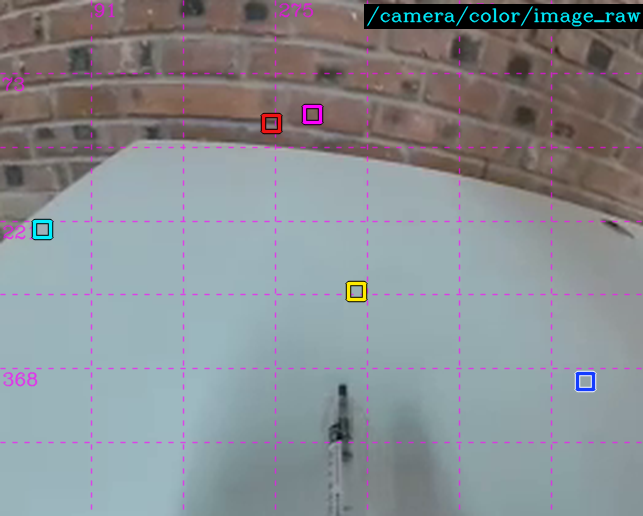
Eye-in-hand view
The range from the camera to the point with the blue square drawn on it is 8.1 in.
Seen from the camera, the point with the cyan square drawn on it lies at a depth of 11.0 in.
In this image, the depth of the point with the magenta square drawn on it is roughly 21.1 in.
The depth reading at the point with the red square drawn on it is 21.4 in.
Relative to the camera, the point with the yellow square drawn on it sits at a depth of 10.0 in.
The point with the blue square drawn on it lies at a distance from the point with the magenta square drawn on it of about 18.7 in.
